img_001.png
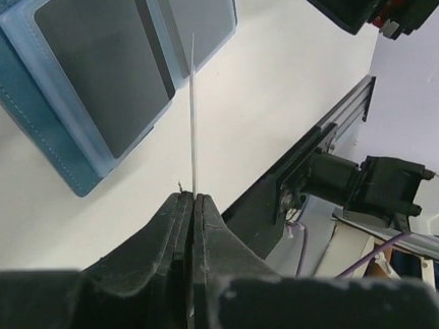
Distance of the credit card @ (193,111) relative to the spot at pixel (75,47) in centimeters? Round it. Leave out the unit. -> 12
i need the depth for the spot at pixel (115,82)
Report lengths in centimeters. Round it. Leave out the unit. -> 19
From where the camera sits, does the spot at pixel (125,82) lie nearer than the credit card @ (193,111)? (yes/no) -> yes
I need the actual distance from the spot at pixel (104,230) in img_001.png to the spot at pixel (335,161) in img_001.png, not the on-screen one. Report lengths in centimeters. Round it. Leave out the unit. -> 38
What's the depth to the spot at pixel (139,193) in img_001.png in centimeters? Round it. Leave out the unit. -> 25
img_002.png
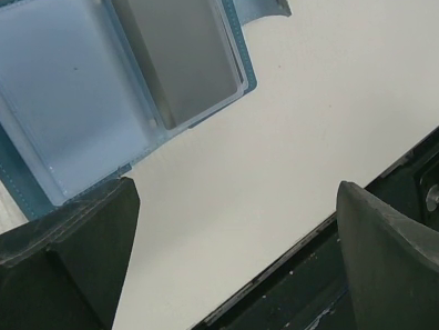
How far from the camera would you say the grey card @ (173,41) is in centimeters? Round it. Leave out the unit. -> 24
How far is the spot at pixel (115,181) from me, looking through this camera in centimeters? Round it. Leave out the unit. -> 14
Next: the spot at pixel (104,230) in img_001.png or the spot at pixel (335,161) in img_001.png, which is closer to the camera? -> spot at pixel (104,230) in img_001.png
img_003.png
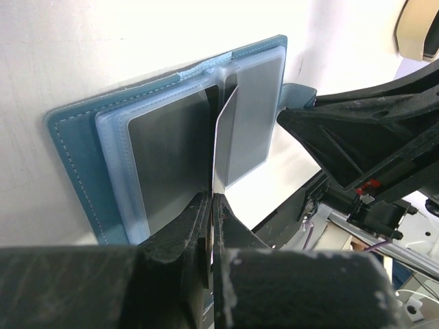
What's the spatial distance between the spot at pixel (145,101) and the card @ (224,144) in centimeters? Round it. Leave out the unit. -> 7
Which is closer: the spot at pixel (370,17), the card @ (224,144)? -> card @ (224,144)
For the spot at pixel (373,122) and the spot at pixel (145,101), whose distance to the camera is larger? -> spot at pixel (373,122)
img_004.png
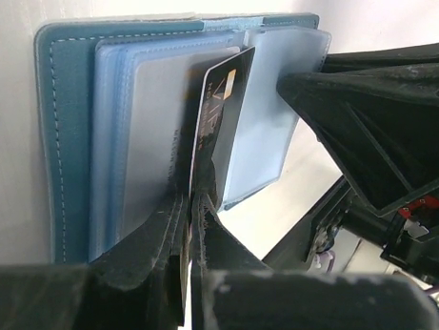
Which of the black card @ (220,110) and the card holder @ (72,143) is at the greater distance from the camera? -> black card
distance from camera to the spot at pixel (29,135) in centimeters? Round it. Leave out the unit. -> 10
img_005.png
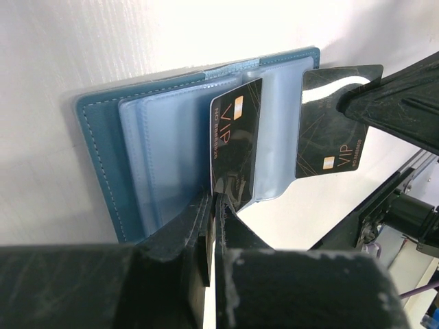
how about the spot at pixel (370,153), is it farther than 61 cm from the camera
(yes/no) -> no
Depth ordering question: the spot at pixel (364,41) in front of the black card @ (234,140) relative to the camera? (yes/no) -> no
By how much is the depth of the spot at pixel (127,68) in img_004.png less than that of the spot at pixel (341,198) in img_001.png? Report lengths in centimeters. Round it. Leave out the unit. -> 42
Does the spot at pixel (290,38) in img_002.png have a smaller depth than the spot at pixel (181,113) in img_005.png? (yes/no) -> no
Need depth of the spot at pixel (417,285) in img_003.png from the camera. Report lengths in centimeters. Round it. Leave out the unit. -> 83
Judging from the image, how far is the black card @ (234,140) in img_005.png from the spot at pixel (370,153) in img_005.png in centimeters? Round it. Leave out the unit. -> 25
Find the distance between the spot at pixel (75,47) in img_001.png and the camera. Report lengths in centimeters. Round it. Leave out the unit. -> 16
